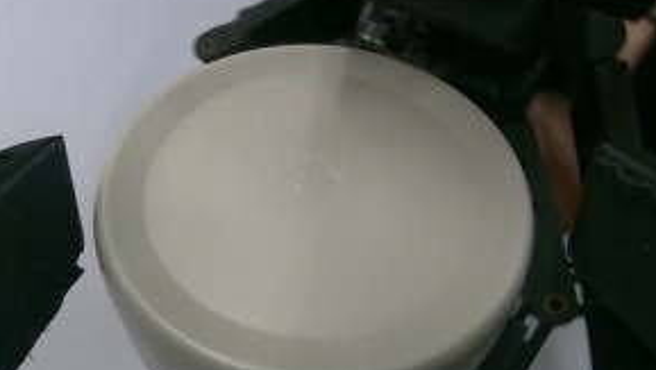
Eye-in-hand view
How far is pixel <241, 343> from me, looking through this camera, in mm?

66 mm

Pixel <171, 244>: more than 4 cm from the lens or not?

yes

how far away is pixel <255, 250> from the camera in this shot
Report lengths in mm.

75 mm

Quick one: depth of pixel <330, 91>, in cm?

9.5 cm

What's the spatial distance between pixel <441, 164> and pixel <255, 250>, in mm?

36 mm

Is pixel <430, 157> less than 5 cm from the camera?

no

